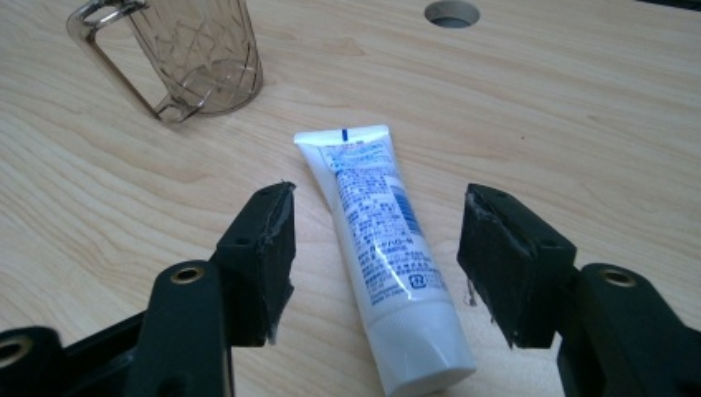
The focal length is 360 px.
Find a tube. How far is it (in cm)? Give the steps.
Location: (381, 240)
Opposite edges: (347, 269), (425, 241)
Span in pixels = sqrt((425 - 347)^2 + (269 - 241)^2) = 83 px
Physical span: about 3.7 cm
Depth = focal length * physical span / span in pixels = 360 * 3.7 / 83 = 16.0 cm
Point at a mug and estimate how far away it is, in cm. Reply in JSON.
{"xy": [194, 55], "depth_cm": 22.0}
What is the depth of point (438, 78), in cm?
27.4
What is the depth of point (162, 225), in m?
0.21
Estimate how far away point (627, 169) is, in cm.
21.7
